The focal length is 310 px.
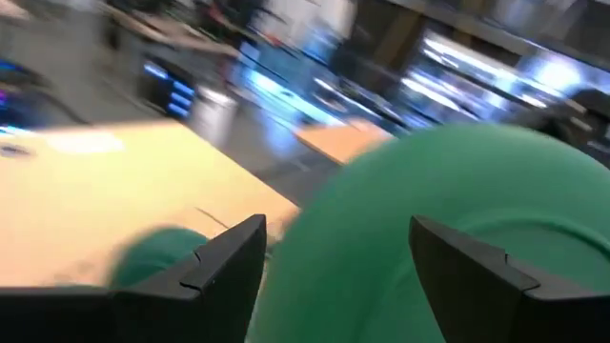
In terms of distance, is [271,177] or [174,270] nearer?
[174,270]

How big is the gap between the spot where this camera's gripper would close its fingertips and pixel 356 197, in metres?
0.044

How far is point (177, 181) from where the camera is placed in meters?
1.039

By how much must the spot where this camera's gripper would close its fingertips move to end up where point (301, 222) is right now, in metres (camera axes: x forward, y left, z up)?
(0.050, 0.013, -0.006)

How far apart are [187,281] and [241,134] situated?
3584mm

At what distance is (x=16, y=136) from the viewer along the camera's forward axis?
0.910m

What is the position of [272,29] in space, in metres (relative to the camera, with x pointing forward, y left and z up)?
(4.050, 0.475, 1.914)

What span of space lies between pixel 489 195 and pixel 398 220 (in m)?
0.043

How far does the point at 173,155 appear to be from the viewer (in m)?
1.167

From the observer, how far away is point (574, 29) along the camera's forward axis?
9.844ft

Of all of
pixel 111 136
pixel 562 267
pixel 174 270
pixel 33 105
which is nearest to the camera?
pixel 174 270

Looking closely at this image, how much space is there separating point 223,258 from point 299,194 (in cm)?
285.0

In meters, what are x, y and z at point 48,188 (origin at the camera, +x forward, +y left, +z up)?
(0.788, 0.671, -0.036)

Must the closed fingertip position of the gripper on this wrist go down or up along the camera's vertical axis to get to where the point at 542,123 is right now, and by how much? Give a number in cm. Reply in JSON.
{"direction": "up", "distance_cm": 6.3}

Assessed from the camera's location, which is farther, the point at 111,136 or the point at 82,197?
the point at 111,136

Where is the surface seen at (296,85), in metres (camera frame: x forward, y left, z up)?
(4.124, 0.151, 1.190)

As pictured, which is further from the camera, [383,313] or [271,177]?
[271,177]

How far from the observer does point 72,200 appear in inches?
30.98

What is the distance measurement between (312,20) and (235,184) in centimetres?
342.3

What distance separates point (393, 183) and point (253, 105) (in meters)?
4.408

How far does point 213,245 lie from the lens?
0.257 ft

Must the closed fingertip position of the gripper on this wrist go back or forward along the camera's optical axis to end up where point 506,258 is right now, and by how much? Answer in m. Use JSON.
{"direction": "back", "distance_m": 0.039}

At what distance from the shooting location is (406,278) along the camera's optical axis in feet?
0.444

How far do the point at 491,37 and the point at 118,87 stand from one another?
4.070 meters

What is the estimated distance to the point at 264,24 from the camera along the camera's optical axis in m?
4.044

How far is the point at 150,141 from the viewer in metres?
1.185

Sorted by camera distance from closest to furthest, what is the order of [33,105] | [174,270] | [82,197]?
[174,270] < [82,197] < [33,105]
